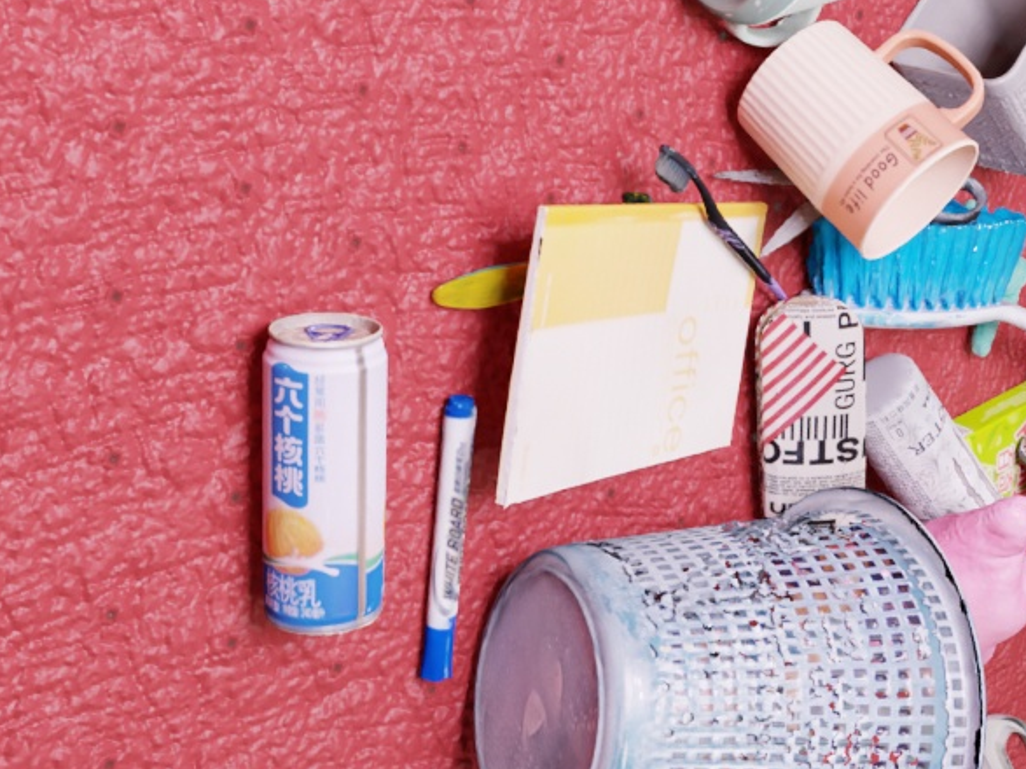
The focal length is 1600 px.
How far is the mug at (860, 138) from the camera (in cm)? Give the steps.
Edge pixels: (775, 48), (940, 212)
Actual size ≈ 12.6 cm
Size in the image = √((940 - 775)² + (212 - 48)²) = 233 px
Distance = focal length · actual size / size in the image = 1600 · 12.6 / 233 = 86.5 cm
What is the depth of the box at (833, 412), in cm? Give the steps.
Edge pixels: (805, 291), (810, 494)
Actual size ≈ 11.9 cm
Size in the image = √((810 - 805)² + (494 - 291)²) = 203 px
Distance = focal length · actual size / size in the image = 1600 · 11.9 / 203 = 93.8 cm
